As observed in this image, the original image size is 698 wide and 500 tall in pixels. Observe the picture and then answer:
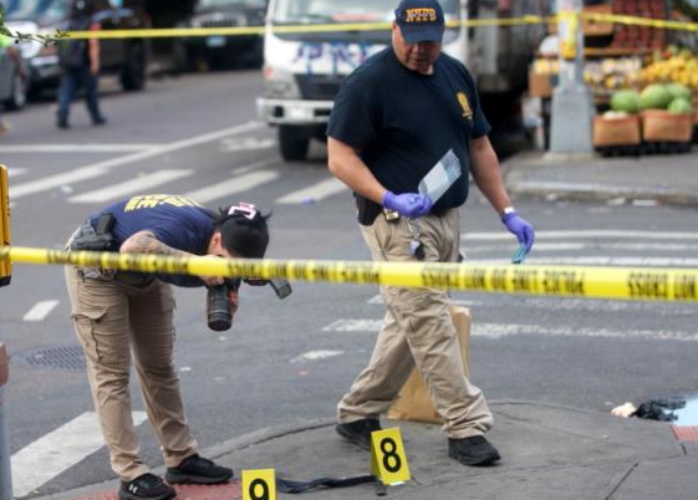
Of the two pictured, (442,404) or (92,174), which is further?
(92,174)

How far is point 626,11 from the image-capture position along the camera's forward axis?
755 inches

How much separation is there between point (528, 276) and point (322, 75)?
13087mm

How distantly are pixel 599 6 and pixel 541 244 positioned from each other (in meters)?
8.38

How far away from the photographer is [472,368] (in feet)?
28.6

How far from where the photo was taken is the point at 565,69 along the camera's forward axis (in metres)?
17.4

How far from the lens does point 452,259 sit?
6.84m

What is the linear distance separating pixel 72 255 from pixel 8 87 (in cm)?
2091

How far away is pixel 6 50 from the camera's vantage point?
78.4ft

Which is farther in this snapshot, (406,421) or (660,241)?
(660,241)

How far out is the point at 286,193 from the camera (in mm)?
16298

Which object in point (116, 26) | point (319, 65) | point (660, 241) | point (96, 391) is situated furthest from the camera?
point (116, 26)

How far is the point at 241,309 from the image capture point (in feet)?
35.0

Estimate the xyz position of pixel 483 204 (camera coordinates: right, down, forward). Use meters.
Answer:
(1.32, -0.45, 15.10)

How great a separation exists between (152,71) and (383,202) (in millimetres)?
29925

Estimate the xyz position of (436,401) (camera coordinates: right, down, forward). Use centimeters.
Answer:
(38, 65, 664)

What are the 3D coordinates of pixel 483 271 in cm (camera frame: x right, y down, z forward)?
(40, 7, 459)

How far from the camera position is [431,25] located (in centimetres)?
657

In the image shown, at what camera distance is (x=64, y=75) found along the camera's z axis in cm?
2289

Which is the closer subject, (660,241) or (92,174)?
(660,241)

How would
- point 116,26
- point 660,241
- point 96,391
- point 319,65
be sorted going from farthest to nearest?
point 116,26 > point 319,65 > point 660,241 > point 96,391

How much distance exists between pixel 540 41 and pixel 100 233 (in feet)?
51.1

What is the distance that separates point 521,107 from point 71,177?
6733 millimetres
